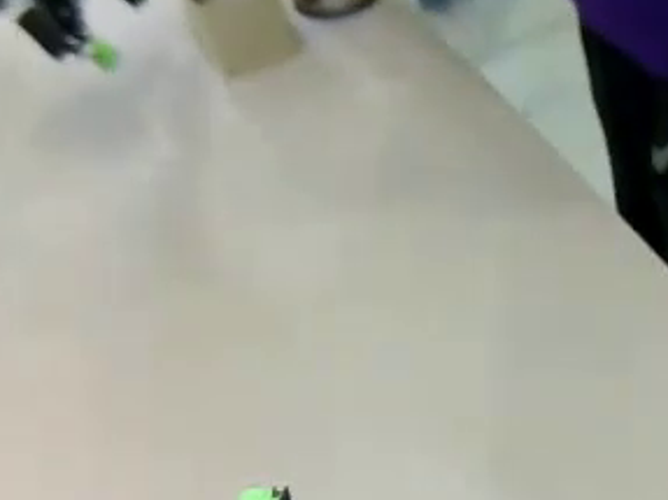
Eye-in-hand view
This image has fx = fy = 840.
### Tell me the distance between the camera and point (278, 389). Use m.
0.604 meters

### What is the true 3D distance from point (278, 389) to point (492, 391)? Use m.
0.153 meters

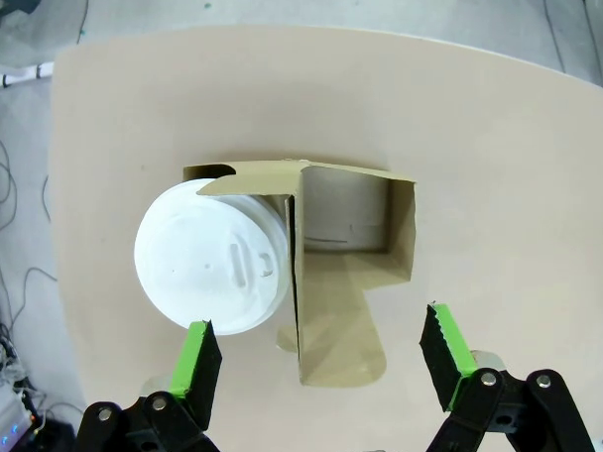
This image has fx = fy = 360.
### Tell me the distance between the camera and point (562, 209). Use m.
0.357 meters

### What is the true 3D distance from point (394, 116) to point (104, 19)? Use m.
1.320 meters

